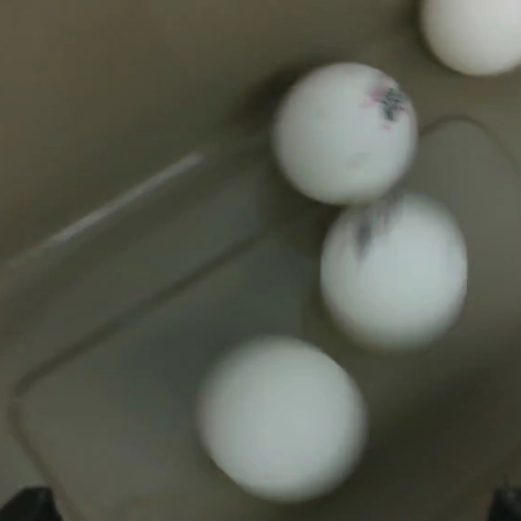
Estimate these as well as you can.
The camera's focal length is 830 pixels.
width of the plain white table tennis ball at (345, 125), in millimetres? about 41 mm
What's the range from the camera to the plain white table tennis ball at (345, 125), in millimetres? about 227 mm
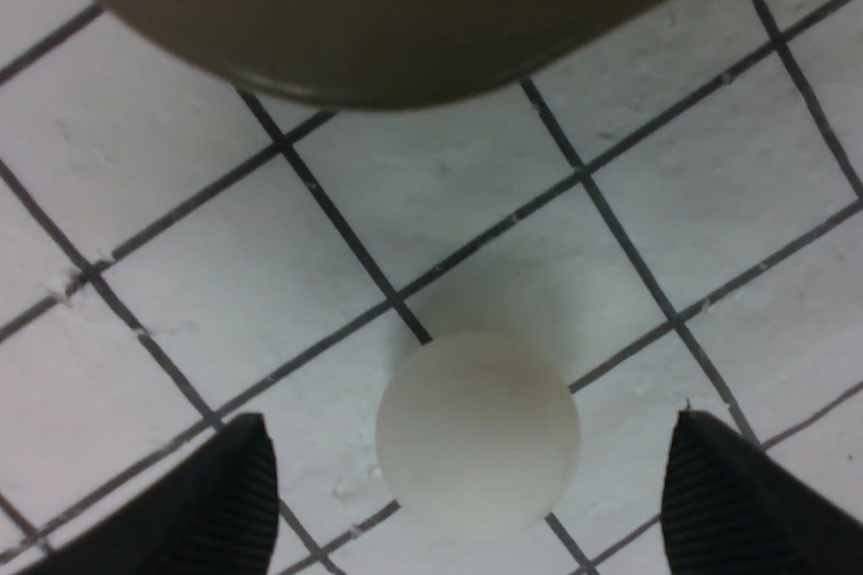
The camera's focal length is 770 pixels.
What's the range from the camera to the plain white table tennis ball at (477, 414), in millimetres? about 135 mm
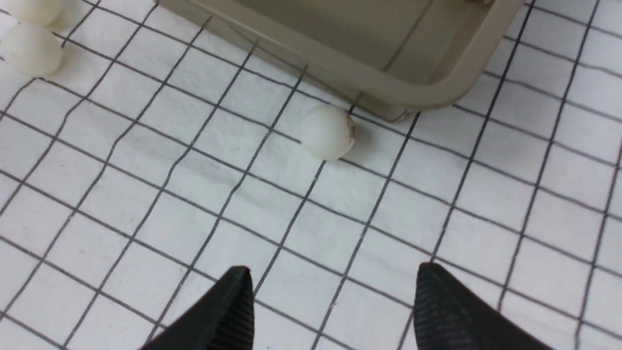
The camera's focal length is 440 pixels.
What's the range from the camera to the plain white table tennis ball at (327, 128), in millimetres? about 293 mm
